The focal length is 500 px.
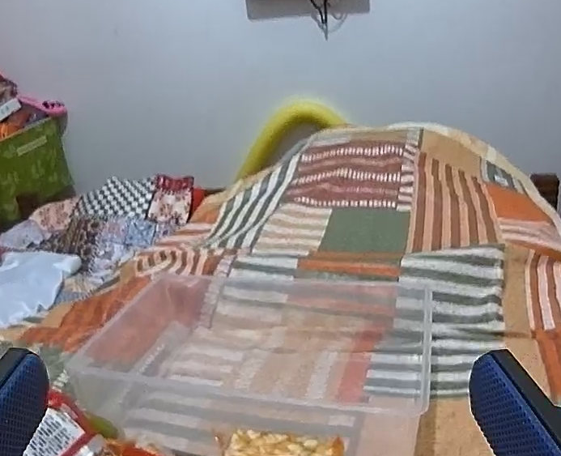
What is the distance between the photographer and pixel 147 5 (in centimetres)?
165.7

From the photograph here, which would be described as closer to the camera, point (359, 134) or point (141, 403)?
point (141, 403)

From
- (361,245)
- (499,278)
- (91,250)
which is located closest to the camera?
(499,278)

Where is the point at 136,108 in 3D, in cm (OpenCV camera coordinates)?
(-55.4, -45.9, 183.9)

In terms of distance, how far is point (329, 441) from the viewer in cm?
29.0

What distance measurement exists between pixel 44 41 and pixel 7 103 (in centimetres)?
29.8

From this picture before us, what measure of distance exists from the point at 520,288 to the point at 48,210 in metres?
1.226

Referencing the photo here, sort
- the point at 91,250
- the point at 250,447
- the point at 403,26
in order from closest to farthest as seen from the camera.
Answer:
the point at 250,447, the point at 91,250, the point at 403,26

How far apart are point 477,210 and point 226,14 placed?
1287 mm

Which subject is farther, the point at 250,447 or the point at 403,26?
the point at 403,26

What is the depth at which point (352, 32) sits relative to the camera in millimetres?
1572

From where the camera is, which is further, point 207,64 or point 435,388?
point 207,64

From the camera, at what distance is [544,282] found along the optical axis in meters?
0.535

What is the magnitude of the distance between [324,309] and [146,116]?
1.556 metres

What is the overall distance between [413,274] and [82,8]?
1.724 meters

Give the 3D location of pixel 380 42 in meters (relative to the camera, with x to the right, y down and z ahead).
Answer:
(0.339, -0.614, 1.566)

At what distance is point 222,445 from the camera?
0.307m

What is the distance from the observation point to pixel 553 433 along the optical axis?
3.08 inches

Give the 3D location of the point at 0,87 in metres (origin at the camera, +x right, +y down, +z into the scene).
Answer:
(-1.191, -0.599, 1.836)

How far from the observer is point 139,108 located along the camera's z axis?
1.836 metres

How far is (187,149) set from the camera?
1873 millimetres

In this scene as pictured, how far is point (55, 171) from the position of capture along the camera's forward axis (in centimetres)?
186.2

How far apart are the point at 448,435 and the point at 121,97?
5.885 ft
